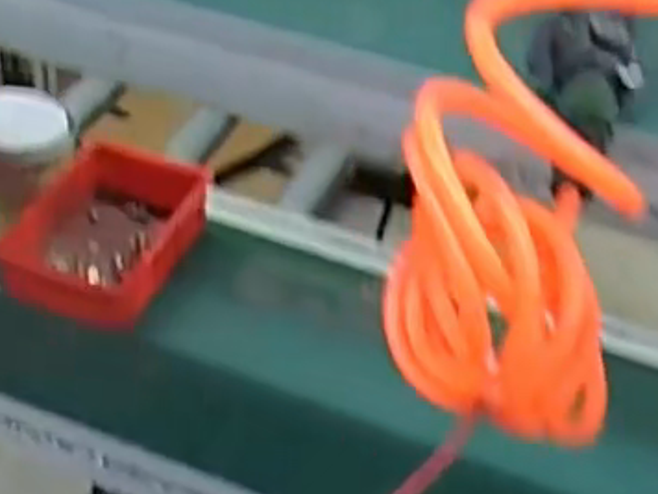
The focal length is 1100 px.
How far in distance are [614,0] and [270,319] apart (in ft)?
1.92

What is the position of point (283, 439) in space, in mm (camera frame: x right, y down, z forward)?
(-36, 151, 856)

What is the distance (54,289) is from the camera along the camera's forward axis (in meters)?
0.95

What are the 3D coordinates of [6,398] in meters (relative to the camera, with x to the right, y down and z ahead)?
(-0.266, 0.125, 0.895)

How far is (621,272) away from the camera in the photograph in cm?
104.2

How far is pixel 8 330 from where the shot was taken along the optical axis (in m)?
0.95

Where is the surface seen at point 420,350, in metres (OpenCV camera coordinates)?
(0.038, 0.044, 0.466)

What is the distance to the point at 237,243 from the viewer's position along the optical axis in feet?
3.60

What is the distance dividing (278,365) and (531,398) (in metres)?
0.47

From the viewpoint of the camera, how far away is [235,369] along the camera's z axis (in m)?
0.88

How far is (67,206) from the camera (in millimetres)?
1033

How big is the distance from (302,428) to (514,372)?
1.456ft

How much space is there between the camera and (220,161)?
1.20m

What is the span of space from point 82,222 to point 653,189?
62.6cm

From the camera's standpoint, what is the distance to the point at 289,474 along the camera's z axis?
84.9cm

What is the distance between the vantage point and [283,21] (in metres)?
0.66

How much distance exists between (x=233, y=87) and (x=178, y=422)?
33.1 centimetres
